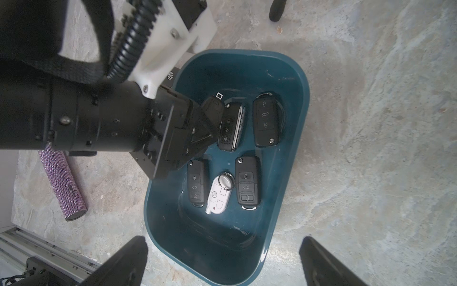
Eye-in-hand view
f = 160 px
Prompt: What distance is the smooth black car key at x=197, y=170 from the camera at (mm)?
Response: Close to 248 millimeters.

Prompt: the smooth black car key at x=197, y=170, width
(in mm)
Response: I'd estimate 34 millimeters.

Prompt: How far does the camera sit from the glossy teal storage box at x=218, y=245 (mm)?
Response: The glossy teal storage box at x=218, y=245 sits about 235 millimeters away.

